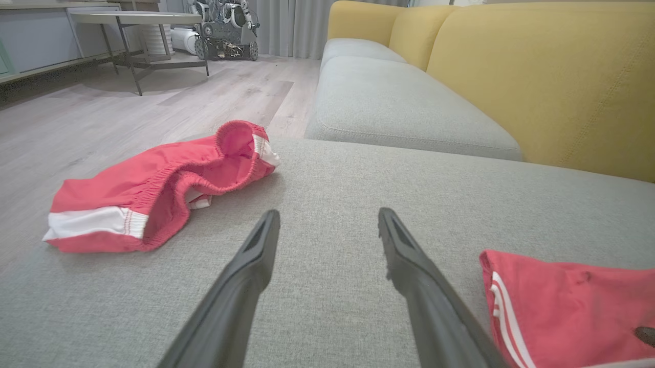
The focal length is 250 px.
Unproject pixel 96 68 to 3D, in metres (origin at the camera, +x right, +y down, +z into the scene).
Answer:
(-2.043, -1.124, 2.096)

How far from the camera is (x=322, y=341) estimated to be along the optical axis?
173 millimetres

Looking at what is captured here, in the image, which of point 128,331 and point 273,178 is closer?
point 128,331

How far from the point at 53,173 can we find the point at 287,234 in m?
1.21

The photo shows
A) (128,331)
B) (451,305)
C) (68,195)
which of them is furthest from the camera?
(68,195)

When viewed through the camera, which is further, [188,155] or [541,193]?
[541,193]

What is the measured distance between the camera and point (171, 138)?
1.19m

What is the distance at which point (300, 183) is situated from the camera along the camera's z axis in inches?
12.37

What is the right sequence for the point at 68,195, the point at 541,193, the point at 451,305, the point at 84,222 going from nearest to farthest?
the point at 451,305, the point at 84,222, the point at 68,195, the point at 541,193

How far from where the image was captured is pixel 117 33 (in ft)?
6.61

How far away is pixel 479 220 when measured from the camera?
28.0 centimetres

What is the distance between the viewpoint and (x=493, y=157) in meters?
0.61

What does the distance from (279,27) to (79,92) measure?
2.46 m

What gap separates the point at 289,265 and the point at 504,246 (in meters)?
0.22

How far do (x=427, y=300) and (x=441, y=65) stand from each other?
147.8 cm

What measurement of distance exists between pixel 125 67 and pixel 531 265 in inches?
120.66

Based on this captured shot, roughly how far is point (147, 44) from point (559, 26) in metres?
3.41

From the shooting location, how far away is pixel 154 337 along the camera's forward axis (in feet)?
0.55

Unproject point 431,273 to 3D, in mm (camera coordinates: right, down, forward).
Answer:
(30, 23, 72)

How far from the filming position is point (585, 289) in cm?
18.4

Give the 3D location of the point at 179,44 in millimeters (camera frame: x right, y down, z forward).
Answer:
(-1755, -1792, 2877)

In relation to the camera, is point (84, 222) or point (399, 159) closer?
point (84, 222)

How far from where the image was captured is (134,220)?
207mm
